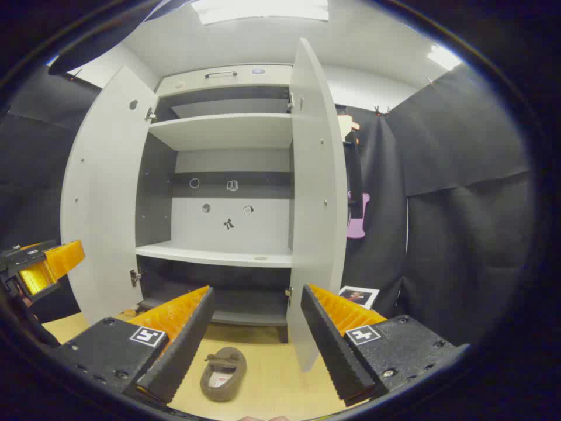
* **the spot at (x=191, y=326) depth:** 8 centimetres
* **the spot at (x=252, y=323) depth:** 40 centimetres
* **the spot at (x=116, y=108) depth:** 26 centimetres
